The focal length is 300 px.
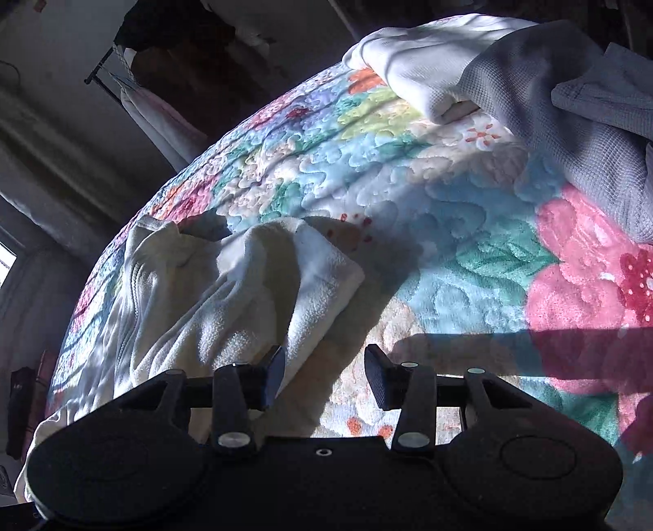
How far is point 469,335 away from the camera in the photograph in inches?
5.85

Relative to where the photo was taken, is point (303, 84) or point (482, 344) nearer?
point (482, 344)

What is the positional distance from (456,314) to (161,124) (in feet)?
3.374

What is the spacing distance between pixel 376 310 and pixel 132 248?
0.346 meters

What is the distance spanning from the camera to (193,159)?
2.964ft

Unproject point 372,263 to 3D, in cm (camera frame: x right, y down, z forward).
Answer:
(3.4, -1.4, 20.9)

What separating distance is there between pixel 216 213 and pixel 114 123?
1.125 m

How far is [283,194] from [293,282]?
150 mm

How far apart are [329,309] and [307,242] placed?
59 millimetres

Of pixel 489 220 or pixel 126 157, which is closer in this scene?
pixel 489 220

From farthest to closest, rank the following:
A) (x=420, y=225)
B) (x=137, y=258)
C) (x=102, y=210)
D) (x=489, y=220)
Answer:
(x=102, y=210), (x=137, y=258), (x=420, y=225), (x=489, y=220)

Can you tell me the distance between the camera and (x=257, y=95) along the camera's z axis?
0.831 meters

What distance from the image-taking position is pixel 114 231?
1097 mm

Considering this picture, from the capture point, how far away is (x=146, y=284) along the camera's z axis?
283mm

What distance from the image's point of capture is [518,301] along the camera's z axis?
0.461 ft

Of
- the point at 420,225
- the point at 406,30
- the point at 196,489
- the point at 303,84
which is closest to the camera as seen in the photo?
the point at 196,489

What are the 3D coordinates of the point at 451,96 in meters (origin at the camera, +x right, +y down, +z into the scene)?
(0.116, -0.167, 0.218)

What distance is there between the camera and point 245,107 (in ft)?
2.813

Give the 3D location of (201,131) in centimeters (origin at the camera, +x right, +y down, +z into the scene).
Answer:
(-41.8, -52.0, 89.4)

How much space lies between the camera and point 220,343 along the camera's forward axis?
179 mm

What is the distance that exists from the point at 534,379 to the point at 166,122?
108.2 cm

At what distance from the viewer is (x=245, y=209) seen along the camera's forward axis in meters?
0.351

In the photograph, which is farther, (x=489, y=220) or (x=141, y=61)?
(x=141, y=61)
